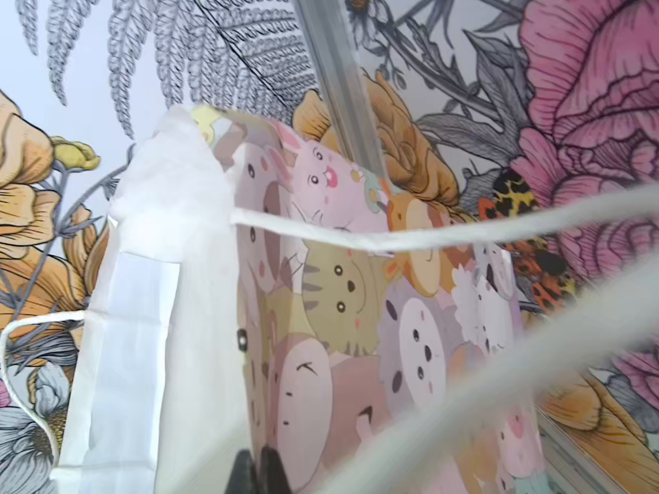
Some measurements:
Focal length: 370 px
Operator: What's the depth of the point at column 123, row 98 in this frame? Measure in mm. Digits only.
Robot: 343
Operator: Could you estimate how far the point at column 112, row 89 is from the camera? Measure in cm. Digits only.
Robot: 33.5
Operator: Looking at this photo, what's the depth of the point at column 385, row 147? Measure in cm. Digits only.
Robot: 47.2
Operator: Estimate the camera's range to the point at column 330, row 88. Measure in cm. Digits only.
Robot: 43.2
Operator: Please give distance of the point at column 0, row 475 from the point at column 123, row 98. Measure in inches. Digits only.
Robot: 22.6
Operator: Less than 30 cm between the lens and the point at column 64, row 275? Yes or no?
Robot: no
